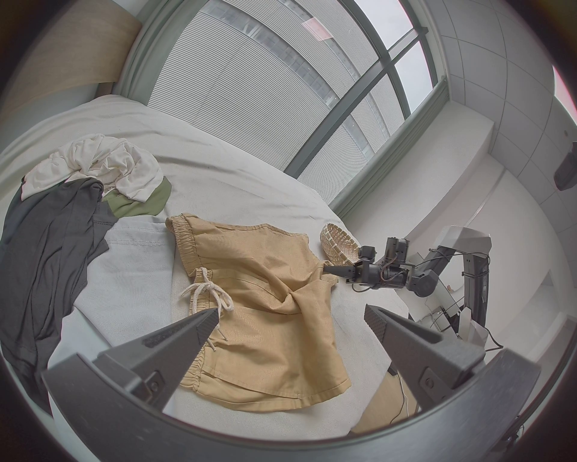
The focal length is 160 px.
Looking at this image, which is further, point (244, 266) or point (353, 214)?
point (353, 214)

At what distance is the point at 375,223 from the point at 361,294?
1.607 meters

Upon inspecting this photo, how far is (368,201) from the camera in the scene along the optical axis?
6.541 ft

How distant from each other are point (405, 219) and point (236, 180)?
1941 millimetres

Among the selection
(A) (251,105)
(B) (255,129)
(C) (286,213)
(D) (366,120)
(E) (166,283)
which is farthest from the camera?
(D) (366,120)

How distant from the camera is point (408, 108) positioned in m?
1.308

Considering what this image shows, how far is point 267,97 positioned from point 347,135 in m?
0.863

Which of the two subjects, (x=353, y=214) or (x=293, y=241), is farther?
(x=353, y=214)

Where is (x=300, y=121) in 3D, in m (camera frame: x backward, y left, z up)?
(-1.226, -0.105, 0.999)

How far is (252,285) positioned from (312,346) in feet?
0.487

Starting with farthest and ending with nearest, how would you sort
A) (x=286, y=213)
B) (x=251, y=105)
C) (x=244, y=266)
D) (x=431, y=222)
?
(x=431, y=222) > (x=251, y=105) > (x=286, y=213) > (x=244, y=266)

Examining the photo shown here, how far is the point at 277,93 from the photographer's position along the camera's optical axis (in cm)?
97.7

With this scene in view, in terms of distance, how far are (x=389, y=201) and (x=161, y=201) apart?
7.283 feet

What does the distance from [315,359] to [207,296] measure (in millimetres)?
201

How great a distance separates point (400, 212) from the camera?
1685mm

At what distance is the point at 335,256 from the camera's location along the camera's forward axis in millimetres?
551

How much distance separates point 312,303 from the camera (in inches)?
11.06

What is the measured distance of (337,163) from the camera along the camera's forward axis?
1.586 metres

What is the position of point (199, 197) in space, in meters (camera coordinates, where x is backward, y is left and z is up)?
(-0.387, 0.243, 0.094)

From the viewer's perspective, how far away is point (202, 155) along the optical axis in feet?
1.817

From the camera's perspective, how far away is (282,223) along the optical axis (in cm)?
58.6

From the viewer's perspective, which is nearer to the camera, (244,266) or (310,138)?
(244,266)

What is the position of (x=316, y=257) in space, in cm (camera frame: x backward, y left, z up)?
(-55.0, -9.9, -9.5)
